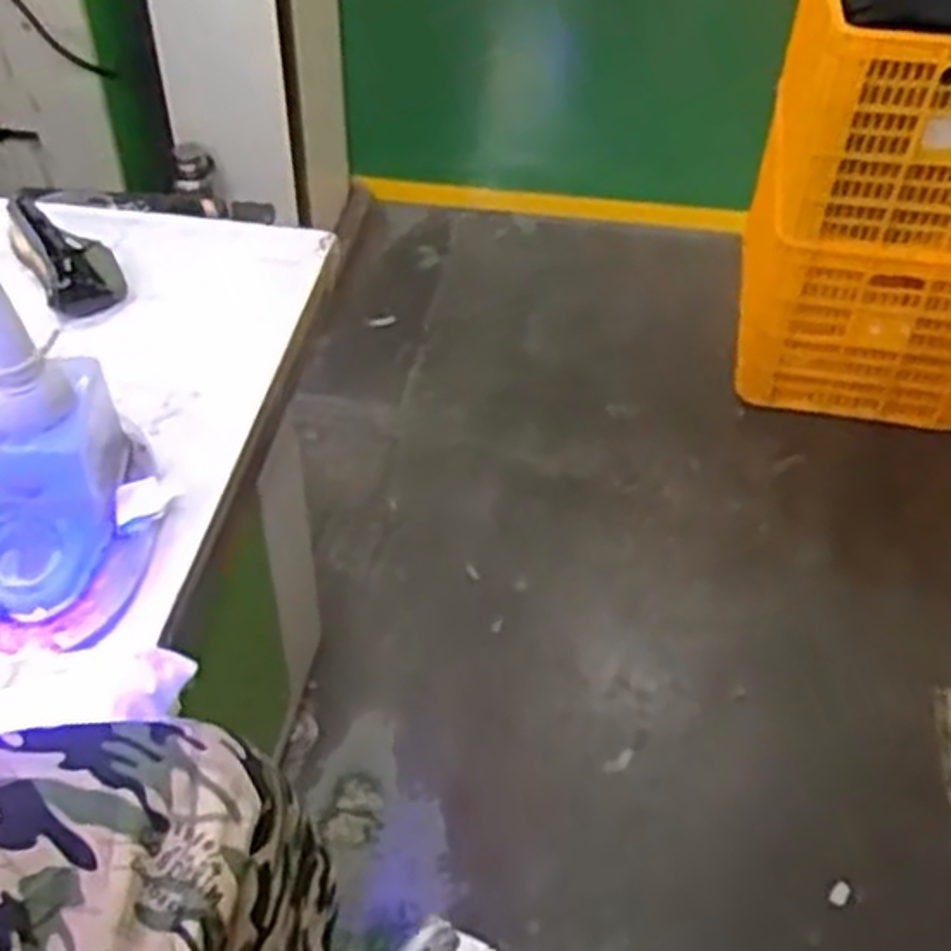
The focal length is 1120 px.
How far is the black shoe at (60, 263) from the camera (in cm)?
124.1
